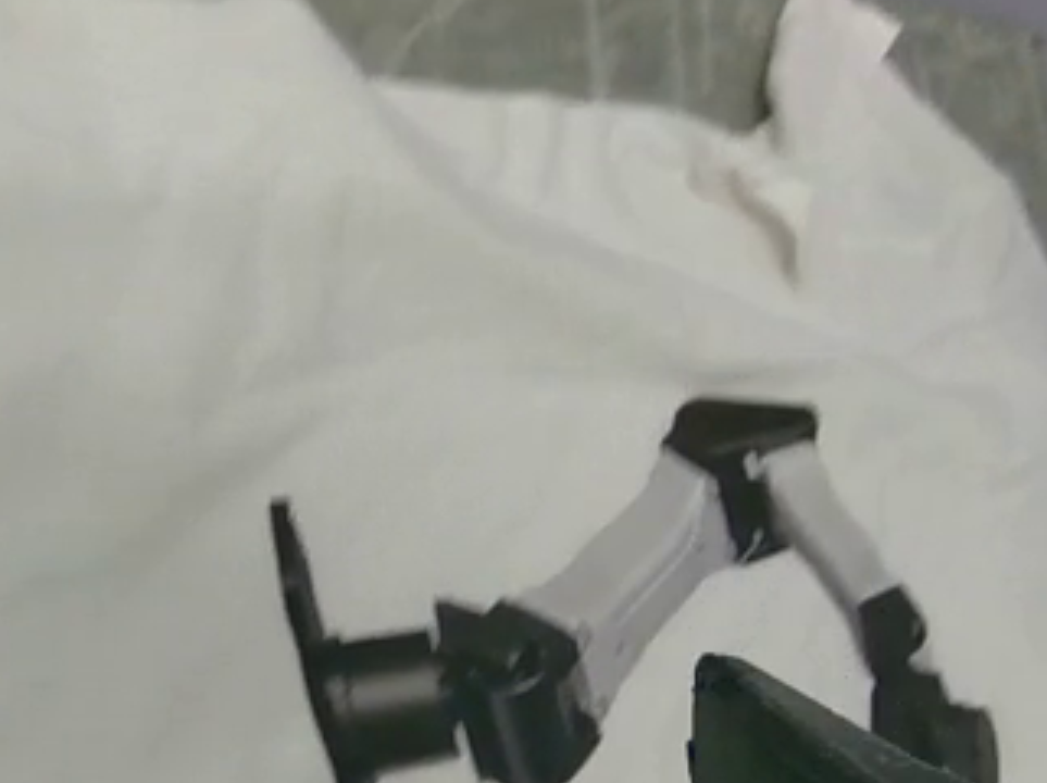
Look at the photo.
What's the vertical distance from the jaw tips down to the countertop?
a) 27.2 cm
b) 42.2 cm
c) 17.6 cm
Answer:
c)
